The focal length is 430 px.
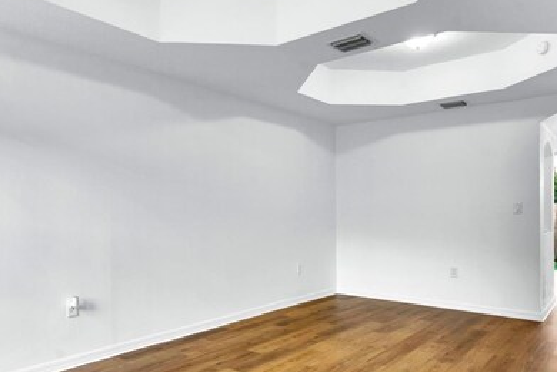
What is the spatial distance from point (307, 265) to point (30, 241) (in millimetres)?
3445

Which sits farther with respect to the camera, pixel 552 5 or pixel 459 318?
pixel 459 318

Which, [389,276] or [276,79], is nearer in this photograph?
[276,79]

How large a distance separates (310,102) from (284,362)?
2.82 meters

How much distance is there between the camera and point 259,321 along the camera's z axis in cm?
445

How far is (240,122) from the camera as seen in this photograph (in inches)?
182

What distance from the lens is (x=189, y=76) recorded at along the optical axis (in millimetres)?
3884

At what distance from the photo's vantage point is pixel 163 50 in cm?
326

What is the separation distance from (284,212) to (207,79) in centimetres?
190

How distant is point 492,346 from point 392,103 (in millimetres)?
2733

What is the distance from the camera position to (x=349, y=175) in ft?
19.9

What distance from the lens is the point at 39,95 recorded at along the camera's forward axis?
2941 millimetres

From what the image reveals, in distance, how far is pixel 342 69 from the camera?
505 cm

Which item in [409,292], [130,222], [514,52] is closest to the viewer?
[130,222]

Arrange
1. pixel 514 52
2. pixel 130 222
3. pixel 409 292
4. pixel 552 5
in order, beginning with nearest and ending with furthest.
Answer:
pixel 552 5 < pixel 130 222 < pixel 514 52 < pixel 409 292

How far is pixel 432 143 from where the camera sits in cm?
544

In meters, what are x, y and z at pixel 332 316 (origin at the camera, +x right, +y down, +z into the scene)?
(0.57, 1.43, 4.64)

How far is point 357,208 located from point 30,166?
4.19m

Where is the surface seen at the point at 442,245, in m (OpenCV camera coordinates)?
(1.93, 0.73, 5.30)

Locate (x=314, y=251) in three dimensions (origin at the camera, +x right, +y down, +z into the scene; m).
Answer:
(0.46, 0.86, 5.63)

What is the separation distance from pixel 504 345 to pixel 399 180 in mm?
2400

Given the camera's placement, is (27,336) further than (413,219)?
No

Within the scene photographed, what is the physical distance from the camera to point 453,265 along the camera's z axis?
17.1 feet
